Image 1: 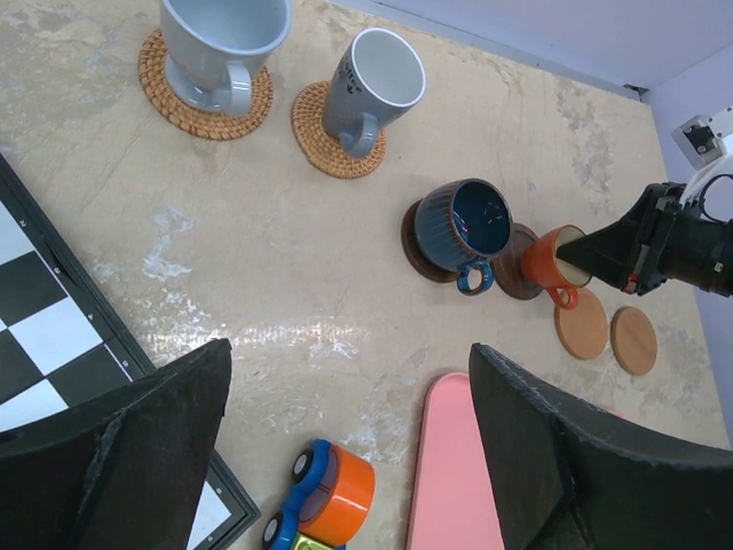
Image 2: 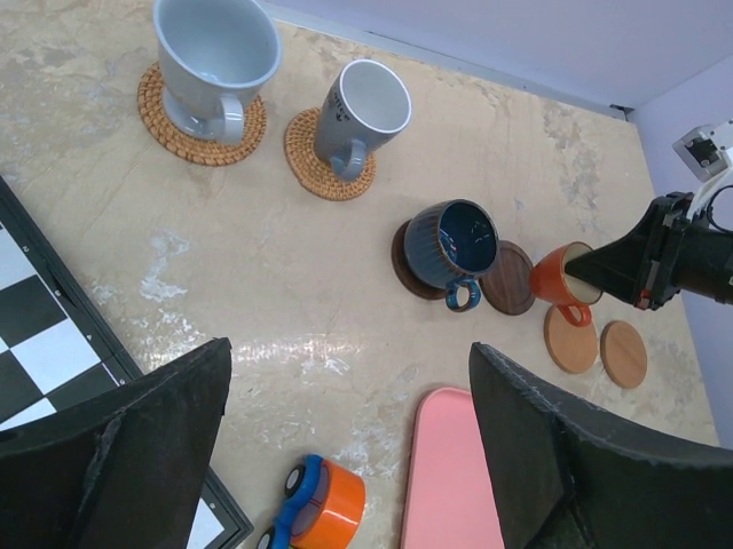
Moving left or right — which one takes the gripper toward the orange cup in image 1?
Right.
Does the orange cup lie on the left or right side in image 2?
Right.
